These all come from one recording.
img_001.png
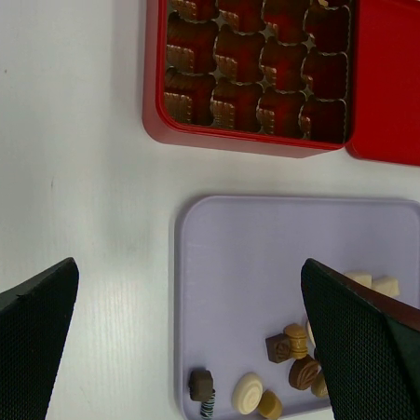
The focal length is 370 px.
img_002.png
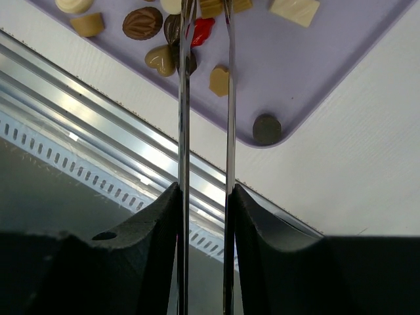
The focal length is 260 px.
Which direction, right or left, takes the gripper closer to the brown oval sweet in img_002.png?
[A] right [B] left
B
